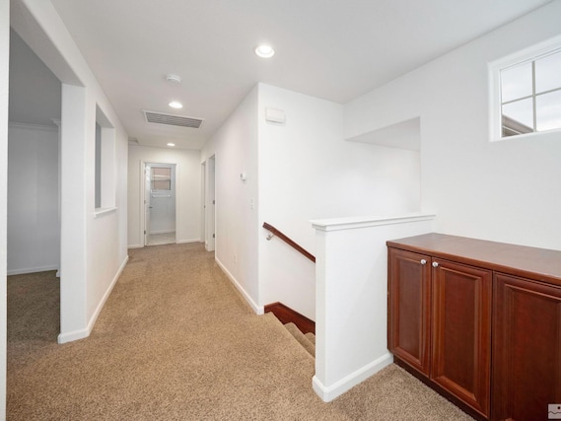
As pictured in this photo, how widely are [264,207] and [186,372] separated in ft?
5.04

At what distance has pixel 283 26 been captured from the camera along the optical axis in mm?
1714

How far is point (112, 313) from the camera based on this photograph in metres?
2.59

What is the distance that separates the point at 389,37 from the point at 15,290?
5.10 metres

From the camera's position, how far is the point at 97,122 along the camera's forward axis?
3.22 meters

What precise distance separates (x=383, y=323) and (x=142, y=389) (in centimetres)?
167

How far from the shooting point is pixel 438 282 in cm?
140

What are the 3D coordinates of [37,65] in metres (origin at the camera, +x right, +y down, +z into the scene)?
(-2.17, -1.31, 2.27)

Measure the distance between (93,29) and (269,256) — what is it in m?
2.37

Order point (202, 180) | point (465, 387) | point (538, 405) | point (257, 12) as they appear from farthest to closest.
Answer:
point (202, 180), point (257, 12), point (465, 387), point (538, 405)

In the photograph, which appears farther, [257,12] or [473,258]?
[257,12]

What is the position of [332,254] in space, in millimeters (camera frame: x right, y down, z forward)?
(327, 272, 1449)

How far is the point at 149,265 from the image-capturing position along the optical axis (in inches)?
169

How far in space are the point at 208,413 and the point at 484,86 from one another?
291cm

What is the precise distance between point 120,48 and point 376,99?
2.49m

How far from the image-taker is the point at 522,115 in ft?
5.33

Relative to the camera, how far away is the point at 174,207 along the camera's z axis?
7496mm

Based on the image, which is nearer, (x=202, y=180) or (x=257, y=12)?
(x=257, y=12)

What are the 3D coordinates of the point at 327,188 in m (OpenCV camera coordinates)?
(0.62, -0.28, 3.04)

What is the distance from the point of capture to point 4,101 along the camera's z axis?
3.71ft

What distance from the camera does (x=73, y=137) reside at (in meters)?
2.12

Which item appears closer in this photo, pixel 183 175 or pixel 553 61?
pixel 553 61

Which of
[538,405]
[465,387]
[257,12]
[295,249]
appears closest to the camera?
[538,405]
